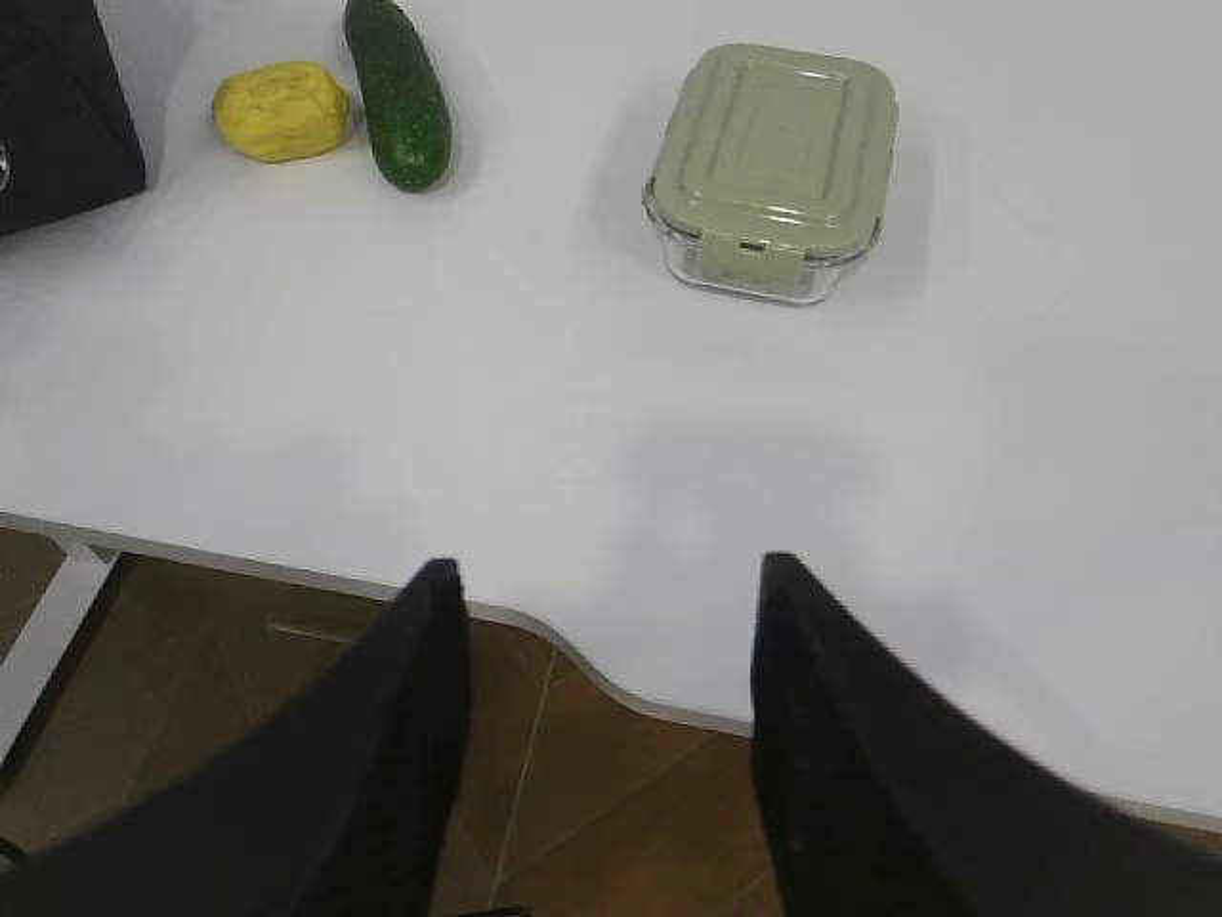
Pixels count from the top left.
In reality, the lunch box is 104 mm wide.
